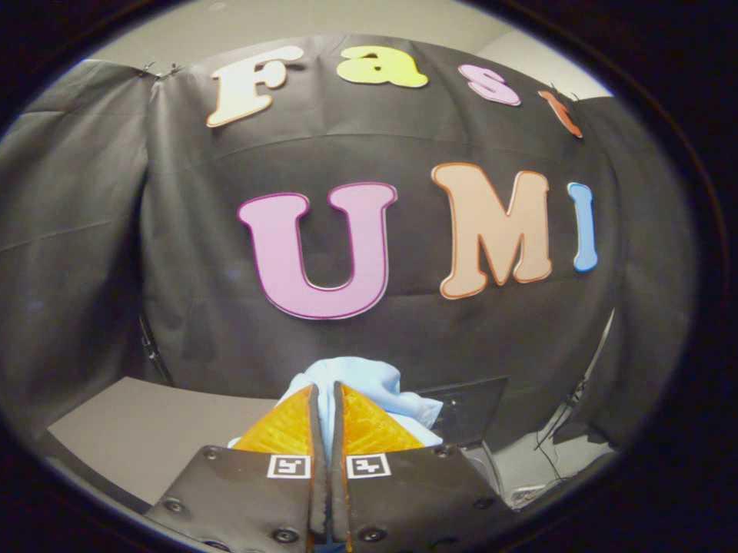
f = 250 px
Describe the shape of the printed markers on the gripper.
They are square.
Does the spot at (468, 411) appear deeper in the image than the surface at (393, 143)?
no
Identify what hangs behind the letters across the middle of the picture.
It is a black fabric backdrop.
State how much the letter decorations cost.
The photo doesn't show what they cost, so I can't tell.
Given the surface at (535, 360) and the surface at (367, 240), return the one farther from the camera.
the surface at (535, 360)
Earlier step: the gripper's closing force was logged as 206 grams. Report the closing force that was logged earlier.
206 grams
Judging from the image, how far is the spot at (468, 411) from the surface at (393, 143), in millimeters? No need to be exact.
about 569 millimeters
